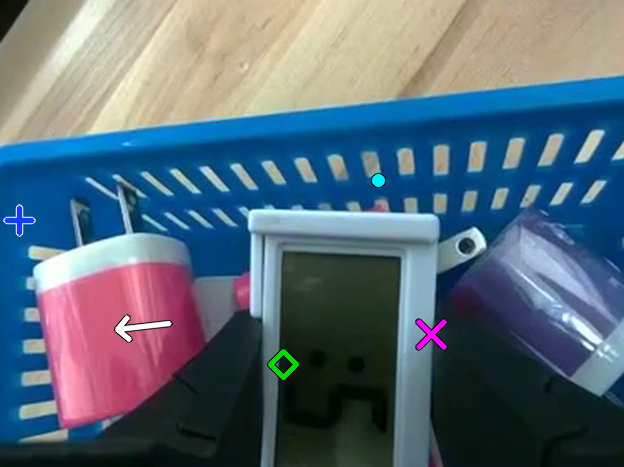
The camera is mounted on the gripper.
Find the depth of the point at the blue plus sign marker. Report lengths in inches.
4.6 in.
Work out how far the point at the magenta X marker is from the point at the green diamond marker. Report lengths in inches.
1.0 in.
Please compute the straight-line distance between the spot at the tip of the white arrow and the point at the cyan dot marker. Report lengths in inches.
2.4 in.
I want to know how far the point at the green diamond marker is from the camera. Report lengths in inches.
3.6 in.
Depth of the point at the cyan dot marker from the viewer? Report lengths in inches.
4.5 in.
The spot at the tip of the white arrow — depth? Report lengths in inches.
4.1 in.
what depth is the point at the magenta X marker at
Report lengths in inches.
3.7 in.
